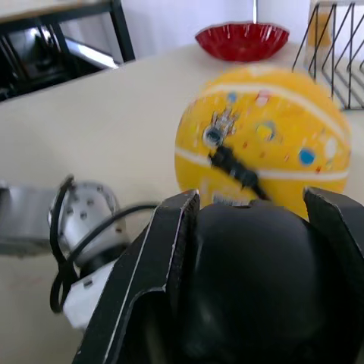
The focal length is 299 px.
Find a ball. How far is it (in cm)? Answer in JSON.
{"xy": [265, 136], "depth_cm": 24.0}
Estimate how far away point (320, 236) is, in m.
0.077
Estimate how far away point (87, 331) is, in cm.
5.5
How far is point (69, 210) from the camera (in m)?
0.261
